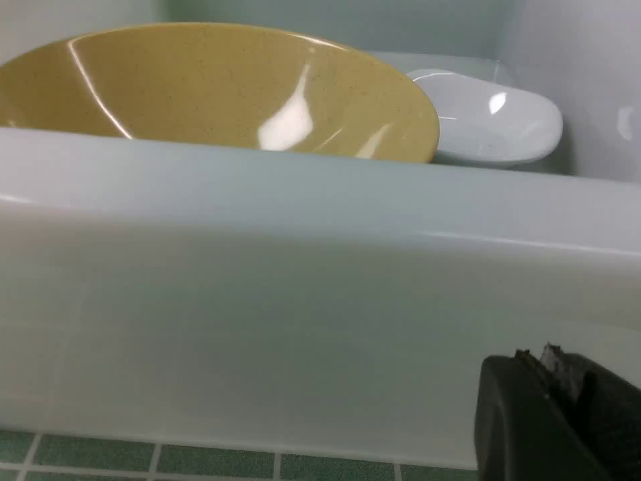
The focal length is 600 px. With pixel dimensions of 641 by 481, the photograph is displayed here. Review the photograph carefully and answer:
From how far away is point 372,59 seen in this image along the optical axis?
367mm

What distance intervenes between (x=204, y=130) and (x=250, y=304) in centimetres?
23.0

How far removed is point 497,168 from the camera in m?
0.398

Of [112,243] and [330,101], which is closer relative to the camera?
[112,243]

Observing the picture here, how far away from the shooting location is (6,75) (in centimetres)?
28.6

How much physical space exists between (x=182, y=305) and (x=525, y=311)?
0.087 m

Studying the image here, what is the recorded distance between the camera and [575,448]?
0.274 feet

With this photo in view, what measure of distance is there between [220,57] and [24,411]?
0.238m

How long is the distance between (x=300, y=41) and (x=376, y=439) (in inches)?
10.00

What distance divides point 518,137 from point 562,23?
0.118m

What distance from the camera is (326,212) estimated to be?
0.138 meters

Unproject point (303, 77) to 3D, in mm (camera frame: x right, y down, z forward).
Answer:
(-11, -102, 378)

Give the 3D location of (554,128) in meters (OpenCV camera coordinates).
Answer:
(0.165, -0.079, 0.431)

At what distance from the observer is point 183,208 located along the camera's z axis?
0.448 ft

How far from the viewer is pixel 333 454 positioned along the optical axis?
0.796ft

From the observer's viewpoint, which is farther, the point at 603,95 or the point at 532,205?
the point at 603,95

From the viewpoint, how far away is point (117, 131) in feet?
1.114

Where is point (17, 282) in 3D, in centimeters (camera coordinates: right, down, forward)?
(-8.0, 1.1, 15.8)

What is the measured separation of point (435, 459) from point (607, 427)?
0.521ft

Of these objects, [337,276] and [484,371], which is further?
[337,276]

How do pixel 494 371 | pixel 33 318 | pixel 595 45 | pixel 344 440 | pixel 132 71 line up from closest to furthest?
pixel 494 371, pixel 33 318, pixel 344 440, pixel 132 71, pixel 595 45

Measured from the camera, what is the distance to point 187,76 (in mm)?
369

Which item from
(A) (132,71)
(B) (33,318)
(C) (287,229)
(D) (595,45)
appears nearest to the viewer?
(C) (287,229)
